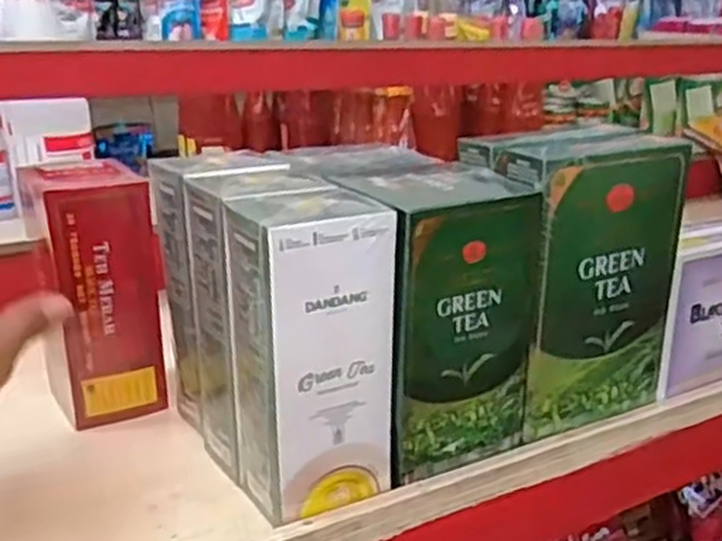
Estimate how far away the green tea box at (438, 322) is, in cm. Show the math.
Opposite edges: (432, 160), (491, 455)
Actual span ≈ 15.5 cm
Apparent span = √((491 - 432)² + (455 - 160)²) = 301 px
Focal length ≈ 840 px
Distance from the camera = focal length · actual span / apparent span = 840 · 15.5 / 301 = 43.3 cm
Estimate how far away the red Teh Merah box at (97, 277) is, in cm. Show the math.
Opposite edges: (79, 163), (120, 421)
Actual span ≈ 14.9 cm
Apparent span = √((120 - 79)² + (421 - 163)²) = 261 px
Distance from the camera = focal length · actual span / apparent span = 840 · 14.9 / 261 = 48.0 cm
